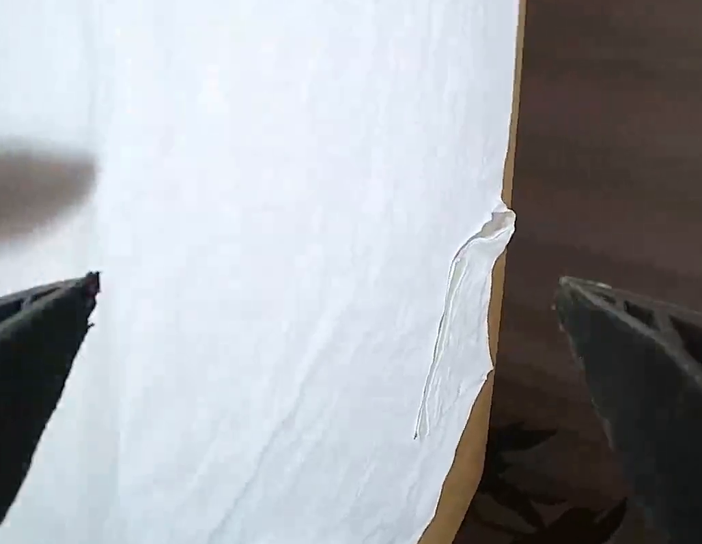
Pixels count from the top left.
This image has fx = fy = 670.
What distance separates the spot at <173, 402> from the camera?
26.2 centimetres

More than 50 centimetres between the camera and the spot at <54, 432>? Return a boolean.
False

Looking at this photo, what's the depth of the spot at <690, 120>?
104.6 centimetres

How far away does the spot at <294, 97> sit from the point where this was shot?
26.9 centimetres

